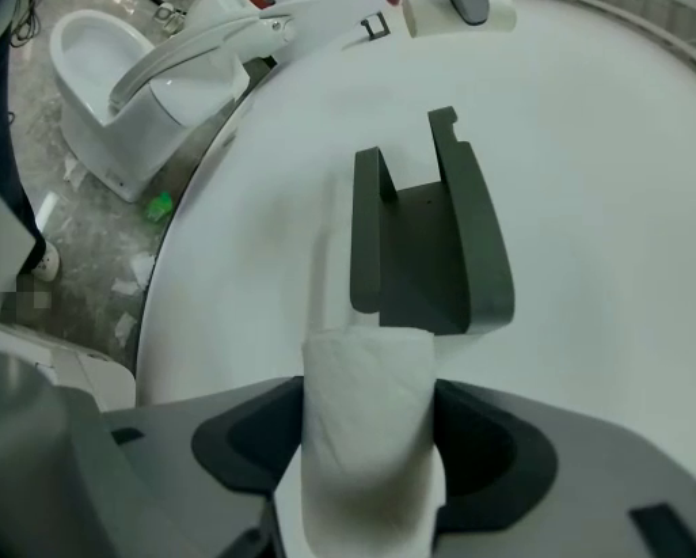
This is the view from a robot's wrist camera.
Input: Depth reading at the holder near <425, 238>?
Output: approximately 18.3cm
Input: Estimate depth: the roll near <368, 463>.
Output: approximately 6.5cm
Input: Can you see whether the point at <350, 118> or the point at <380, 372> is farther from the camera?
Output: the point at <350, 118>
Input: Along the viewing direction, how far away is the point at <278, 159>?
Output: approximately 40.3cm
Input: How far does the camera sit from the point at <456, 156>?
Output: approximately 10.4cm
